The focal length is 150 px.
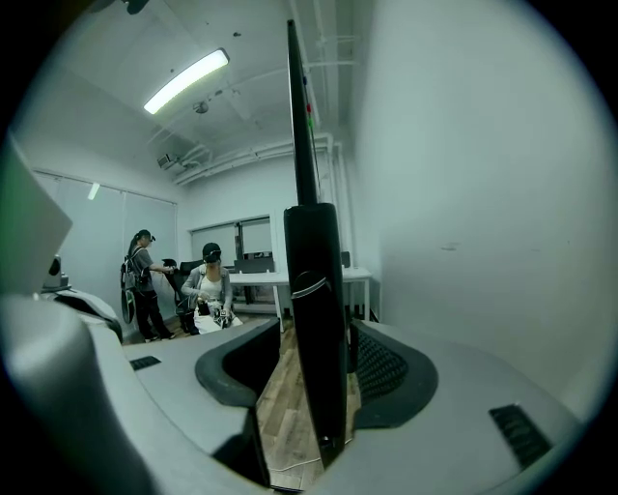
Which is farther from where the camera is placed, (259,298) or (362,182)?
(259,298)

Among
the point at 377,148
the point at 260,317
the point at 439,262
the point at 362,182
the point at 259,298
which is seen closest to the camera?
the point at 439,262

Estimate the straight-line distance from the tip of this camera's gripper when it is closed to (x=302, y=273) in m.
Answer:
0.03

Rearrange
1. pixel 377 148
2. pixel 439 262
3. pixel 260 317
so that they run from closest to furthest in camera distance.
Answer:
pixel 439 262, pixel 377 148, pixel 260 317

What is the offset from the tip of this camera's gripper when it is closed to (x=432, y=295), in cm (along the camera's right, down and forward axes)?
(70.2, 22.3, 56.5)

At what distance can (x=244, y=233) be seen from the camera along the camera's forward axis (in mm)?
2663

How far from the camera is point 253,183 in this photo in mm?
2536

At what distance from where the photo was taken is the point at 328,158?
2.31m

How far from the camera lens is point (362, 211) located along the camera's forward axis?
7.163 ft

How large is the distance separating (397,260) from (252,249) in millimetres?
2367

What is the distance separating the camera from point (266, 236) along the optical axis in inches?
101.32

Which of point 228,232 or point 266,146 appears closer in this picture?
point 266,146

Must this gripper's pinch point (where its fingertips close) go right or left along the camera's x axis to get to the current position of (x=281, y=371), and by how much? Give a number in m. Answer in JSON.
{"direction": "left", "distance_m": 0.264}

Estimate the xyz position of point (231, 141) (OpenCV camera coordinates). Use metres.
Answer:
(-1.672, -2.229, 2.464)

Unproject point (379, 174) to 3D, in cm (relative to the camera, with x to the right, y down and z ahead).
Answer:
(69.6, -73.9, 131.6)

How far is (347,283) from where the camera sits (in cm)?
218.3

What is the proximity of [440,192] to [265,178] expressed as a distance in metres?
2.65

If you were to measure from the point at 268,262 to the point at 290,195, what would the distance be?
1204 mm

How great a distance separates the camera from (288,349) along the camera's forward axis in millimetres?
1444

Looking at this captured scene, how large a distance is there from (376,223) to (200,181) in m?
3.69

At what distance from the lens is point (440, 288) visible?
0.60 meters

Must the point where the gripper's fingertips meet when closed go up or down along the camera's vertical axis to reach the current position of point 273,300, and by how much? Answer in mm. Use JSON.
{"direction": "down", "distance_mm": 981}

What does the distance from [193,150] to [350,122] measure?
9.838 ft

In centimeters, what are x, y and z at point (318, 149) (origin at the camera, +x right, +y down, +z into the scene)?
(13.3, -170.7, 226.9)

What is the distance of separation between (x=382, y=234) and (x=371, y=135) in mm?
1092

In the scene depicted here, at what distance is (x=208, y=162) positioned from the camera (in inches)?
87.60
